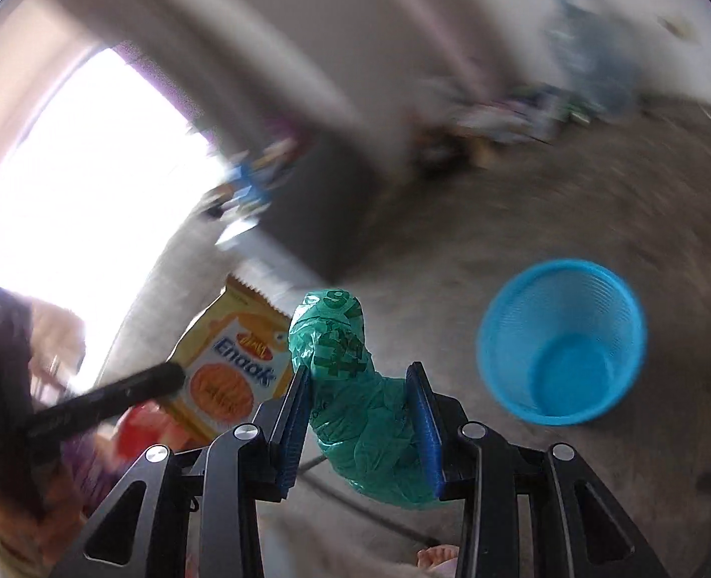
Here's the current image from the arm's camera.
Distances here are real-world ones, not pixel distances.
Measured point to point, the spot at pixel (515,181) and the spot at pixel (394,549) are 108.0 cm apart.
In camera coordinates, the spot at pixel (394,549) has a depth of 49.4 cm.
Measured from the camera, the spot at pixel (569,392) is 44.9 cm away.
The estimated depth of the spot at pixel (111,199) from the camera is 176.3 cm.
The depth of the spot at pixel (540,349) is 52.3 cm.
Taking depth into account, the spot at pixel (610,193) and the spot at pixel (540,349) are 50.7 cm apart.
